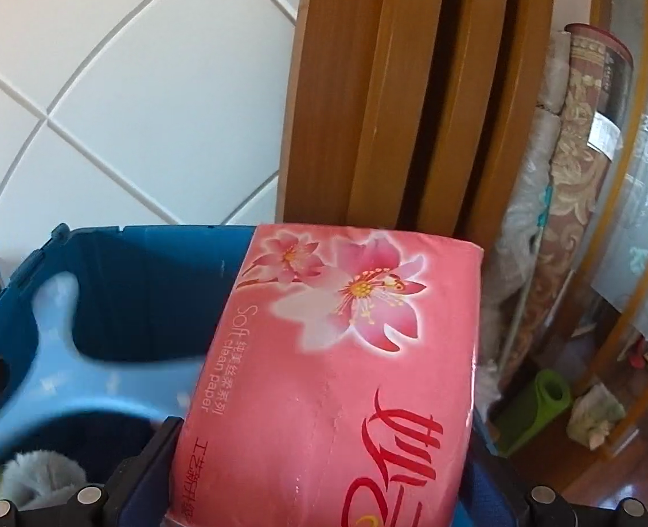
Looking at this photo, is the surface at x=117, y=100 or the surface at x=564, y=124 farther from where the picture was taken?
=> The surface at x=564, y=124
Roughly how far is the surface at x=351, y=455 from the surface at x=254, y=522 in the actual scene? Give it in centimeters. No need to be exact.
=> 3 cm
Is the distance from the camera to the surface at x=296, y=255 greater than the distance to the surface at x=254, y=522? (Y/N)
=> Y
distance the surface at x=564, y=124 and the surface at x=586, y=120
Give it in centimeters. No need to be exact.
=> 7 cm
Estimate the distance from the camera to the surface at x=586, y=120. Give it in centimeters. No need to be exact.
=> 59 cm
